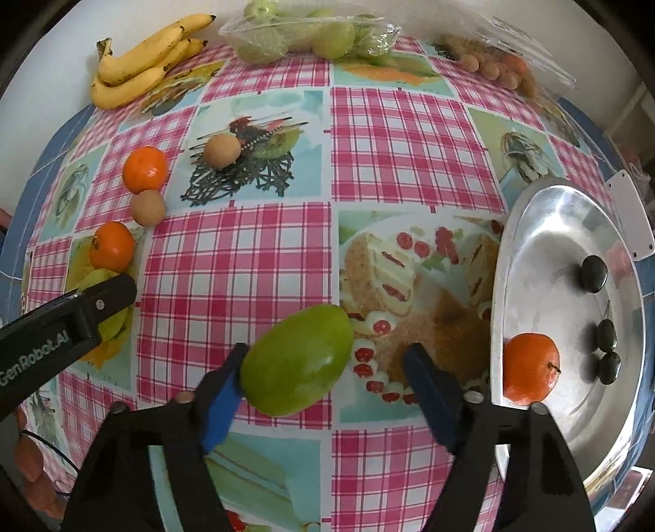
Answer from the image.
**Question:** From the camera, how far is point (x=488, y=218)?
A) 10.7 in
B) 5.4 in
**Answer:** B)

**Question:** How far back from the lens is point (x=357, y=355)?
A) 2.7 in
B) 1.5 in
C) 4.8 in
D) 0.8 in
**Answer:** C)

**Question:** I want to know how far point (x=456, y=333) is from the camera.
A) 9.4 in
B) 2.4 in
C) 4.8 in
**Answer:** C)

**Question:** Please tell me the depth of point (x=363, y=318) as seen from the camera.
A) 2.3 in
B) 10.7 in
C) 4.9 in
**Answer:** C)

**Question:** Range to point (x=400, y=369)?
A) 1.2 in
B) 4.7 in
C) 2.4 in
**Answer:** B)

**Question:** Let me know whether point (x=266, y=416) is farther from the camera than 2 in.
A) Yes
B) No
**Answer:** A)

